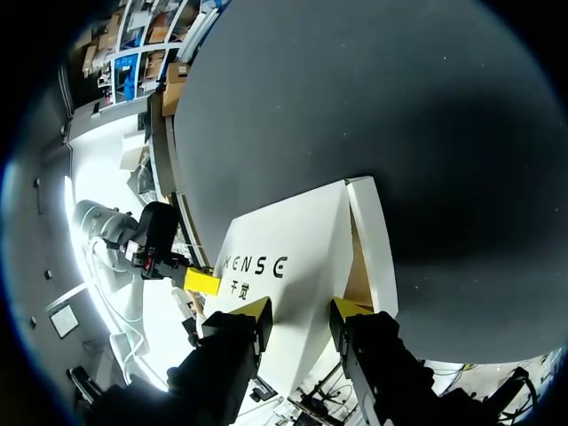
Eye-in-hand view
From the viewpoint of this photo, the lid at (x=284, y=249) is 155mm away.
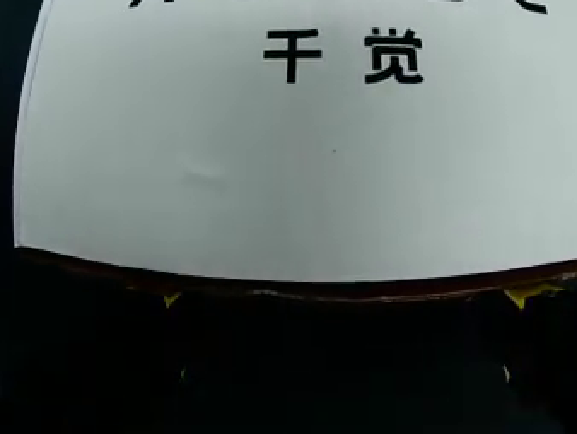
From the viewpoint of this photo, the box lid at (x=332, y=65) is 70mm away.
